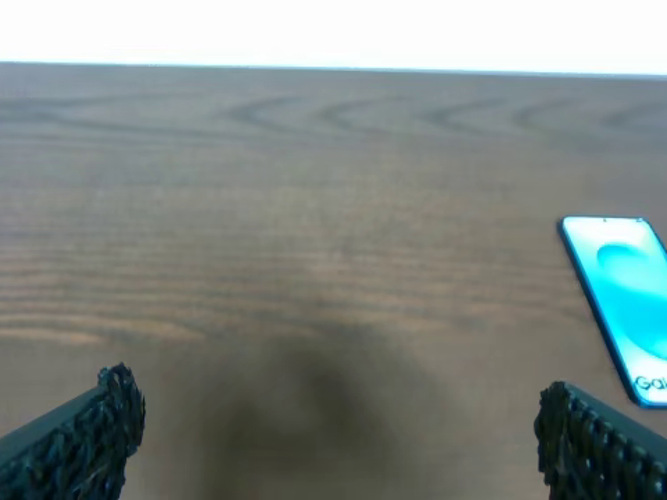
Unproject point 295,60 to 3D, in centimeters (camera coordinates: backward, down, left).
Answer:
(-51.0, -21.4, 4.3)

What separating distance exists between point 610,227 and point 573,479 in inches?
12.70

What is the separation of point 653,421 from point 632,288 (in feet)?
0.308

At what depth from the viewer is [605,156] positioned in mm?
434

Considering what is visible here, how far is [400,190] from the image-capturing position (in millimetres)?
383

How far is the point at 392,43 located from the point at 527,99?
0.534 feet

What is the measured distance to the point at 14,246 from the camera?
323 millimetres

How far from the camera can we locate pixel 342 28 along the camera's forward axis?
48.6 cm

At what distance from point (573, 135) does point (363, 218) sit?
0.258 meters

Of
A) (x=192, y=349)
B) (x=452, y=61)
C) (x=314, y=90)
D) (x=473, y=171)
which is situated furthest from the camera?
(x=452, y=61)

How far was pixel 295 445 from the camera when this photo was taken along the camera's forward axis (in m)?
0.243

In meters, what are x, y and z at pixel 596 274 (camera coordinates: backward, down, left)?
(-0.320, 0.018, -0.190)

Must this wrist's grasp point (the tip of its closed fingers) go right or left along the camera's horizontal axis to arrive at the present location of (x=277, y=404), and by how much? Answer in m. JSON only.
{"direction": "left", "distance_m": 0.033}

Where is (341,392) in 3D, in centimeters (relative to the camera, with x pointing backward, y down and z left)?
(-26.4, 8.3, -0.5)

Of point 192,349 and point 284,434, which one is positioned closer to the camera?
point 284,434

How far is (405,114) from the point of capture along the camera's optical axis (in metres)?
0.462

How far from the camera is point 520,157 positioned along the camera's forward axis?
424 millimetres

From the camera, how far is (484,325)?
29.9 centimetres

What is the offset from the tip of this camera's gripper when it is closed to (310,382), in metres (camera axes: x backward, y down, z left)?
(-0.172, 0.045, 0.014)

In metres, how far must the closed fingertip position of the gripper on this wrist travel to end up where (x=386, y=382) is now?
0.182

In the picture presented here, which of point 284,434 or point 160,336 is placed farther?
point 160,336

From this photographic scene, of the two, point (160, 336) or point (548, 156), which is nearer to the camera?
point (160, 336)

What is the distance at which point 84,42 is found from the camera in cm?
48.0

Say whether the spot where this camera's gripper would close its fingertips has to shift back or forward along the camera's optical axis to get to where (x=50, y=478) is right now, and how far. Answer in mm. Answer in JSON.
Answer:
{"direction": "back", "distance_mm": 20}

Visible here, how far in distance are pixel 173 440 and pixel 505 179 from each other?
331 millimetres

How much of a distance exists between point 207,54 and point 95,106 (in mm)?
132

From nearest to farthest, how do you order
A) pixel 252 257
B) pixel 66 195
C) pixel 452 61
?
pixel 252 257 → pixel 66 195 → pixel 452 61
